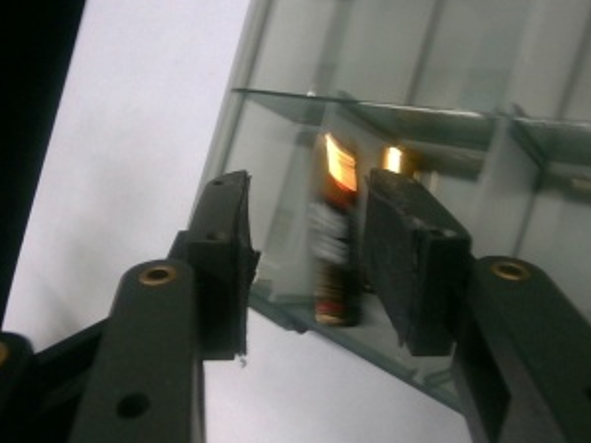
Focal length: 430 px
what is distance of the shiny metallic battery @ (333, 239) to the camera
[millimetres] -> approx. 129 millimetres
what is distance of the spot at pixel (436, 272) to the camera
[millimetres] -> approx. 77 millimetres
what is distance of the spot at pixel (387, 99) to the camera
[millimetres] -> approx. 147 millimetres
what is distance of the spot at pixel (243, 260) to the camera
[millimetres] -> approx. 84 millimetres
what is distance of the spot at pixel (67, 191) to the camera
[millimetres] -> approx. 335 millimetres
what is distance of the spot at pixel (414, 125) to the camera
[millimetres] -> approx. 125 millimetres
